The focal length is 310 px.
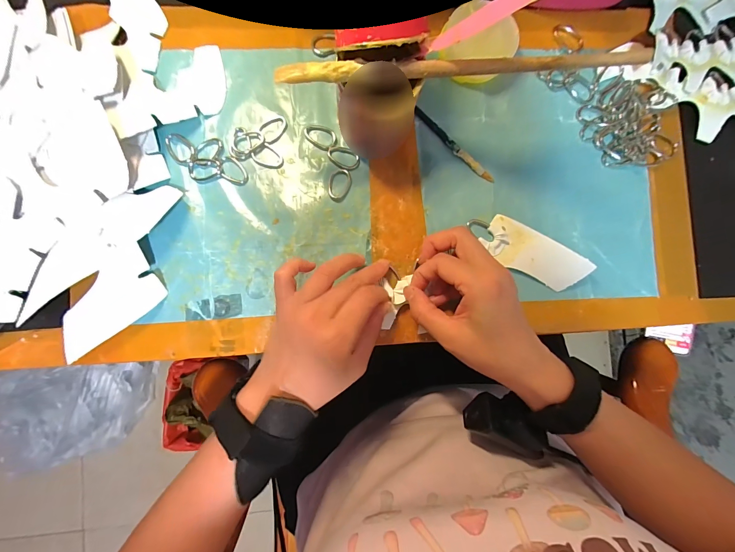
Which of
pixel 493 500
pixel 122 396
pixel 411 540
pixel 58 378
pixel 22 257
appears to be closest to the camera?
pixel 411 540

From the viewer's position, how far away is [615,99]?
30.3 cm

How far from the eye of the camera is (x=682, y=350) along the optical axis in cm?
47.9

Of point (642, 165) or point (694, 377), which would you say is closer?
point (642, 165)

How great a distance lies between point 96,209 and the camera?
0.237m

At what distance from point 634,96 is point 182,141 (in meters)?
0.429

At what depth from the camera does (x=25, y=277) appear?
24.9 cm

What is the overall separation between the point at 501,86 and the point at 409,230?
0.165m

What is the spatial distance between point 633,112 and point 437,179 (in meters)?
0.206

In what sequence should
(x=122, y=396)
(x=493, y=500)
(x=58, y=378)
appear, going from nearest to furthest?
(x=493, y=500), (x=58, y=378), (x=122, y=396)

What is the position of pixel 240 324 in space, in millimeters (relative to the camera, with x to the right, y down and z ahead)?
(-113, 43, 275)

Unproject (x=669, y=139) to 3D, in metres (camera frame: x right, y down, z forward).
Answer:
(0.303, -0.137, 0.312)

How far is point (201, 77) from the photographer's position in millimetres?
274

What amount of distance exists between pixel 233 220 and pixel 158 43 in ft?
0.545

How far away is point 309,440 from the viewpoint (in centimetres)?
39.5

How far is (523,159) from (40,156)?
1.288ft

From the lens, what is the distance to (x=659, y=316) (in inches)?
11.96

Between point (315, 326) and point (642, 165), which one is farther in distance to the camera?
point (642, 165)

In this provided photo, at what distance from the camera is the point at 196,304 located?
271 millimetres

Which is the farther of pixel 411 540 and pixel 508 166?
pixel 508 166

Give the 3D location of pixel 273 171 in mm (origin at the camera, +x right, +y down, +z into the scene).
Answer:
(-85, -94, 282)

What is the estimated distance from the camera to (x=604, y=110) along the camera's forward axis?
306 millimetres

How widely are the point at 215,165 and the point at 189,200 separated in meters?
0.039
